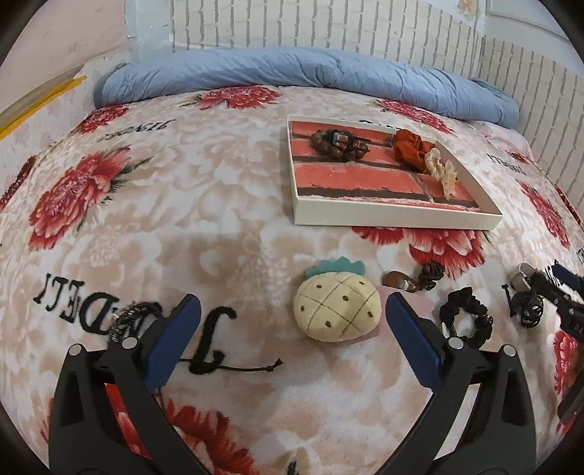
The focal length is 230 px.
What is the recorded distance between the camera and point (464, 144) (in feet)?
1.610

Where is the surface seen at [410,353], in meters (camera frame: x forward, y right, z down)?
(0.076, 0.051, 0.052)

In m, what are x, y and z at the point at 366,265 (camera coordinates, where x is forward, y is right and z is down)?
(0.207, 0.072, 0.031)

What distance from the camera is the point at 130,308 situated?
0.146 m

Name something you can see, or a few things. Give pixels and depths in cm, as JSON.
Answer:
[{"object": "white tray", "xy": [397, 218], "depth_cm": 22.5}, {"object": "cream flower scrunchie", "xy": [442, 169], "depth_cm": 28.8}, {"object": "cream pineapple-shaped plush clip", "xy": [337, 311], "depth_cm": 13.4}, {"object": "black scrunchie", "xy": [465, 316], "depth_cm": 16.5}, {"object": "floral blanket", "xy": [226, 204], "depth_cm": 24.4}, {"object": "brown clip", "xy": [399, 280], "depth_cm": 19.1}]

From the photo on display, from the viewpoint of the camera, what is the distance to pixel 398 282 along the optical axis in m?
0.190

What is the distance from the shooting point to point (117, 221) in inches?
8.53

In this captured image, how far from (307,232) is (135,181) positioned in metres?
0.262

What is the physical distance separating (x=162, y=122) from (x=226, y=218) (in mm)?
401

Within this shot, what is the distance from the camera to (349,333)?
13.0cm

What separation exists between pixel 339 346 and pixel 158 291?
0.158 meters

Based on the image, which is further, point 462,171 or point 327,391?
point 462,171

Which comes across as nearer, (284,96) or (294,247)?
(294,247)

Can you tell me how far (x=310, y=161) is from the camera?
0.314m

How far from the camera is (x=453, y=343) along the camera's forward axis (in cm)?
6.1

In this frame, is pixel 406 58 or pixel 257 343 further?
pixel 406 58

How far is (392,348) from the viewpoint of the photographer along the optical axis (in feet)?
0.499

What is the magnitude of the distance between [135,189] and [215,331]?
0.763ft
